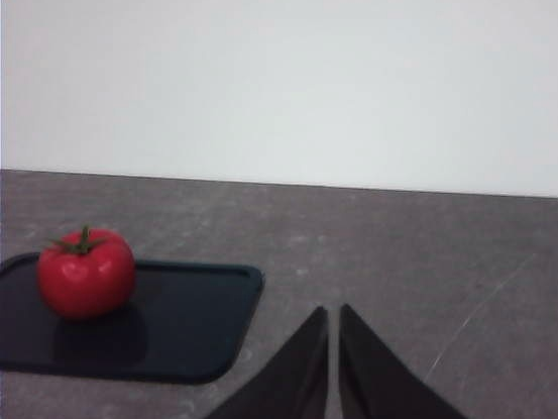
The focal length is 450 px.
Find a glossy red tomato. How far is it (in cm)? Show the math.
Location: (86, 272)
Endpoints: (69, 234), (103, 313)
Size in the image = √((103 − 69)² + (313 − 234)²) = 86 px
Physical size ≈ 7.3 cm
Distance = focal length × physical size ÷ size in the image = 450 × 7.3 ÷ 86 = 38.2 cm
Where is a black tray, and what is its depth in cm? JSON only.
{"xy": [191, 323], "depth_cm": 39.4}
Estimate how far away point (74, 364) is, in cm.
34.2
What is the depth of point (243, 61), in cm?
66.8
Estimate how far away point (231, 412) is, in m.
0.07
